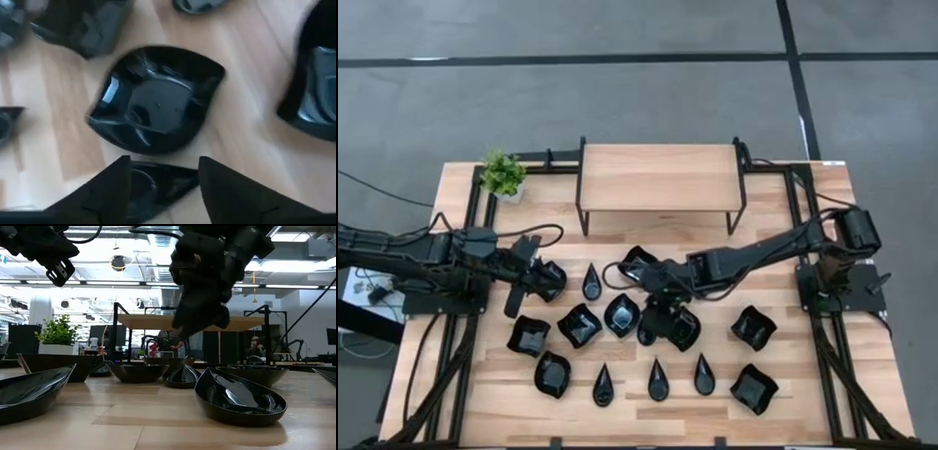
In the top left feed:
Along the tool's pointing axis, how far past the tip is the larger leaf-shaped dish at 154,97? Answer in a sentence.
Counting only the direction the gripper points, the larger leaf-shaped dish at 154,97 is ahead of the jaw tips by 71 mm.
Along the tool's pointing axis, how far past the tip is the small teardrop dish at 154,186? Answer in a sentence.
Counting only the direction the gripper points, the small teardrop dish at 154,186 is ahead of the jaw tips by 42 mm.
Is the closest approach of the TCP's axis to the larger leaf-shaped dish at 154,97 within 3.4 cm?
yes
